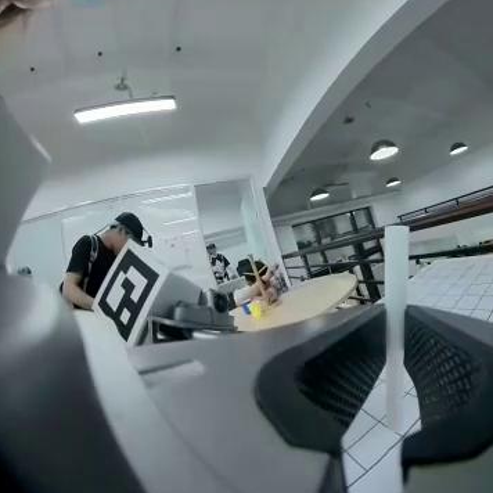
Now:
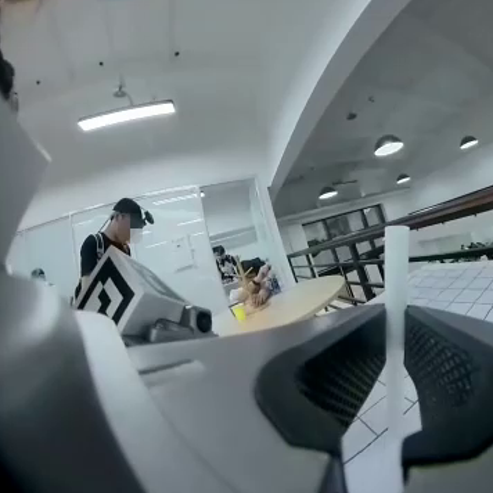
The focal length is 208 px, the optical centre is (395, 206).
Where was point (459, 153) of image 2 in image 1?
[448, 158]
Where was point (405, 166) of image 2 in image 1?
[395, 170]
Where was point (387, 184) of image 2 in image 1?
[377, 187]
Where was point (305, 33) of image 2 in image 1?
[313, 39]
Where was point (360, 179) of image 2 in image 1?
[352, 181]
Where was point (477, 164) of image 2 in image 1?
[464, 169]
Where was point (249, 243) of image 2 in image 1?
[238, 243]
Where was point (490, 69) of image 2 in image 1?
[482, 80]
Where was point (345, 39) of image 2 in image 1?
[360, 51]
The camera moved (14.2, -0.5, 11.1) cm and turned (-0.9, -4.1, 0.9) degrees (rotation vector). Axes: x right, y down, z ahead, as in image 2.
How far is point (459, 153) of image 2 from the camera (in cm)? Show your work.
In image 1: (448, 158)
Lens distortion: small
With the camera's turn undone = (448, 158) rotated by (0.9, 4.1, -0.9) degrees = (464, 153)
Parallax in x = 464 − 459 = 5 px, too small to triangulate
Estimated depth ≈ 580.6 cm
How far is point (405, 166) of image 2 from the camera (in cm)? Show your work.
In image 1: (395, 170)
Lens distortion: small
With the camera's turn undone = (395, 170) rotated by (0.9, 4.1, -0.9) degrees = (409, 166)
Parallax in x = 409 − 405 = 4 px, too small to triangulate
Estimated depth ≈ 630.2 cm
